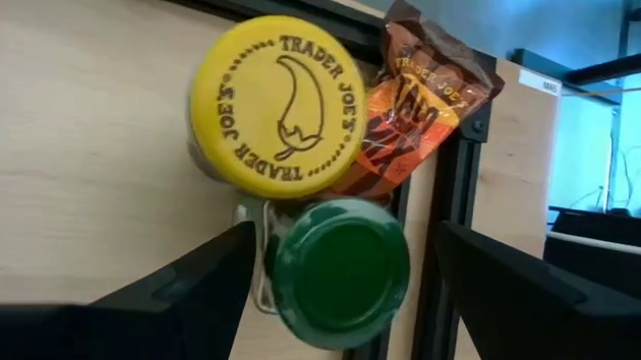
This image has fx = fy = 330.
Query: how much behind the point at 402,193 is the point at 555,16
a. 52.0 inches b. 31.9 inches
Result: a
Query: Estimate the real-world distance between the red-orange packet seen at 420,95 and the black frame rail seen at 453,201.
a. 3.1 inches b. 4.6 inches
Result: a
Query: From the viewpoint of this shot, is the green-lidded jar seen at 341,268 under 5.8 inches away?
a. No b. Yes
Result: b
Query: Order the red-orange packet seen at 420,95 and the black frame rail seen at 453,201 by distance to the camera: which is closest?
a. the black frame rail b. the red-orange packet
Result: b
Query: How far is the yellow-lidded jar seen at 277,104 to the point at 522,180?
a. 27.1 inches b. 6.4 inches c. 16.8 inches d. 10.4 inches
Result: d
